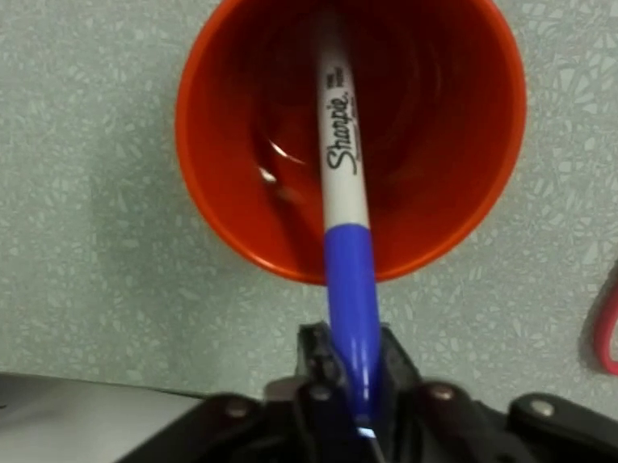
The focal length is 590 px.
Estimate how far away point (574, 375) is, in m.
0.273
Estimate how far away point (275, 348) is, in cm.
29.6
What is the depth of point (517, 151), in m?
0.144
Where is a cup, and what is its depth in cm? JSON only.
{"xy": [435, 53], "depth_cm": 17.9}
